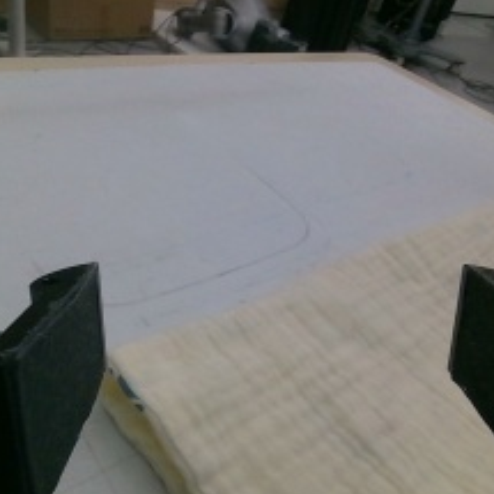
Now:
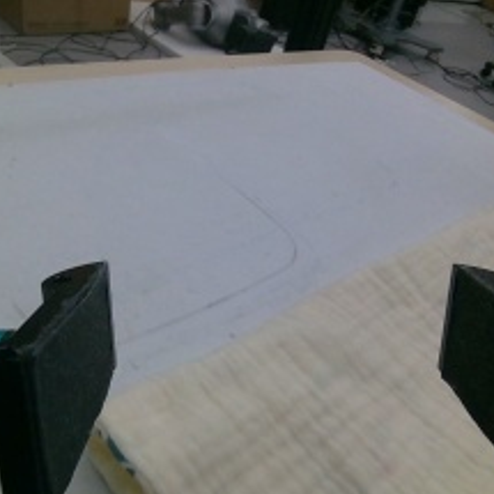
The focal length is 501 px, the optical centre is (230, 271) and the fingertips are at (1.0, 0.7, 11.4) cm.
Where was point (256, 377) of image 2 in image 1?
[264, 335]
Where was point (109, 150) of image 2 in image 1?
[128, 132]
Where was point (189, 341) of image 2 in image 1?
[200, 301]
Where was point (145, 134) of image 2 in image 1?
[164, 119]
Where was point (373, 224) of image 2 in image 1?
[385, 206]
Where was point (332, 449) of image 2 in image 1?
[336, 405]
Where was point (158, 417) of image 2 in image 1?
[168, 363]
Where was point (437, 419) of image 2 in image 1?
[442, 386]
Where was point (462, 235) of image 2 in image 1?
[475, 220]
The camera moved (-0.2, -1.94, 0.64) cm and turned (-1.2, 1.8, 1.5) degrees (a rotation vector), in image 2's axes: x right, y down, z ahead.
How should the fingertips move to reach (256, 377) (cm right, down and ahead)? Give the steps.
In image 1: (264, 335)
Lens distortion: small
Corrected for the turn = (264, 335) rotated by (1.2, -1.8, -1.5) degrees = (250, 324)
Disparity in y = 324 − 377 = -53 px
Pixels from centre = 324 − 271 = 53 px
Depth = (focal length × move down − pixels from centre × move ahead) ÷ disparity = (501 × (-1.94) − 53 × 0.64) ÷ (-53) = (-971.94 − 33.92) ÷ (-53) = -1005.86 ÷ (-53) = 19.0 cm
Right of the camera = (x − centre x) × depth ÷ focal length = (256 − 230) × 19.0 ÷ 501 = 1.0 cm
Down from the camera = (y − centre y) × depth ÷ focal length = (377 − 271) × 19.0 ÷ 501 = 4.0 cm
Offset = (right, down, depth) − fingertips = (1.0, 4.0, 19.0) − (1.0, 0.7, 11.4) = (0.0, 3.3, 7.6) cm
Between the fingers? no
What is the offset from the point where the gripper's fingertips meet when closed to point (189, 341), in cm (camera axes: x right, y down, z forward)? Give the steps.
In image 1: (200, 301)
Lens distortion: small
Corrected for the turn = (200, 301) rotated by (1.2, -1.8, -1.5) degrees = (185, 292)
Disparity in y = 292 − 341 = -49 px
Pixels from centre = 292 − 271 = 21 px
Depth = (focal length × move down − pixels from centre × move ahead) ÷ disparity = (501 × (-1.94) − 21 × 0.64) ÷ (-49) = (-971.94 − 13.44) ÷ (-49) = -985.38 ÷ (-49) = 20.1 cm
Right of the camera = (x − centre x) × depth ÷ focal length = (189 − 230) × 20.1 ÷ 501 = -1.6 cm
Down from the camera = (y − centre y) × depth ÷ focal length = (341 − 271) × 20.1 ÷ 501 = 2.8 cm
Offset = (right, down, depth) − fingertips = (-1.6, 2.8, 20.1) − (1.0, 0.7, 11.4) = (-2.6, 2.1, 8.7) cm
Between the fingers? no
